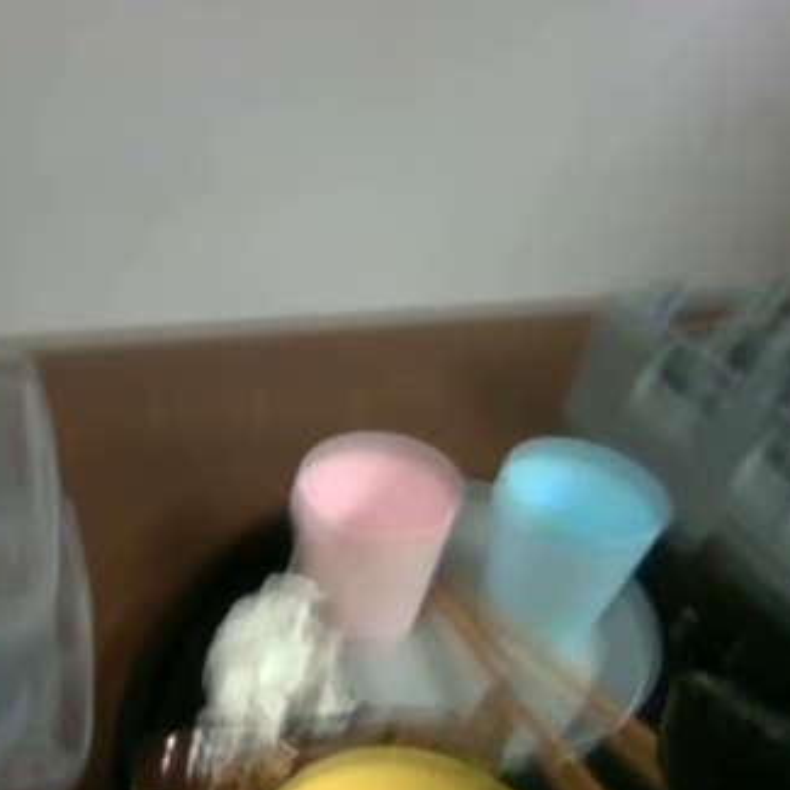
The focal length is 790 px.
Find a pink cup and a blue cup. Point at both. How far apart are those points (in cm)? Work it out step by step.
Pink cup: at (380, 487), depth: about 40.6 cm
Blue cup: at (584, 509), depth: about 41.0 cm
Difference in the image plane: about 10.8 cm
Depth difference = 41.0 - 40.6 = 0.4 cm
Straight-line distance = sqrt(difference in the image plane^2 + depth difference^2) = sqrt(10.8^2 + 0.4^2) = 10.8 cm
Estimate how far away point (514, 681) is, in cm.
38.5
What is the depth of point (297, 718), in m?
0.341
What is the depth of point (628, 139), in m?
0.707
